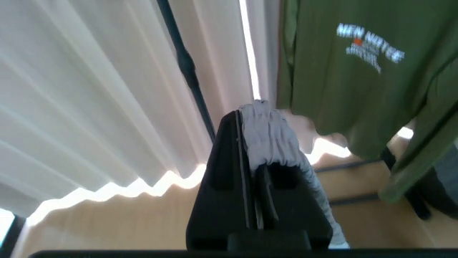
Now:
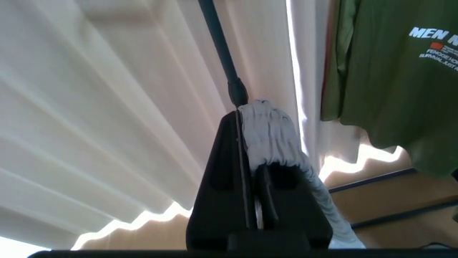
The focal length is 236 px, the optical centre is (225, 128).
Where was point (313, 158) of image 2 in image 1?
hidden
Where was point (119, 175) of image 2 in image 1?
[85, 145]
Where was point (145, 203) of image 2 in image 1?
[111, 175]
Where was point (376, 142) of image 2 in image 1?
[320, 130]
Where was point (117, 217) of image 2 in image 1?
[82, 185]
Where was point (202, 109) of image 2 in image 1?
[167, 87]
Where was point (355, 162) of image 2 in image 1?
[310, 152]
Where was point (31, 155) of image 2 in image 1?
out of view
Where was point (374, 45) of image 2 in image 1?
[312, 41]
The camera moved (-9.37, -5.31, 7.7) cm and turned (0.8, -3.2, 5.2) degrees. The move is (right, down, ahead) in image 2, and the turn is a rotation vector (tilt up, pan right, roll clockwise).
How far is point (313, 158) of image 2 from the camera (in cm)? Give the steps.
In image 1: hidden, so can't triangulate
Estimated depth ≈ 98.3 cm
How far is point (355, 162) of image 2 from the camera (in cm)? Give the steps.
In image 1: (310, 152)
Lens distortion: small
Corrected for the turn = (310, 152) rotated by (-0.8, 3.2, -5.2) degrees = (327, 147)
Disparity in x = 327 − 355 = -28 px
Pixels from centre = 327 − 225 = 102 px
Depth = (focal length × move right − pixels from centre × move ahead) / disparity = (236 × (-9.37) − 102 × 7.7) / (-28) = (-2211.32 − 785.4) / (-28) = -2996.72 / (-28) = 107.0 cm
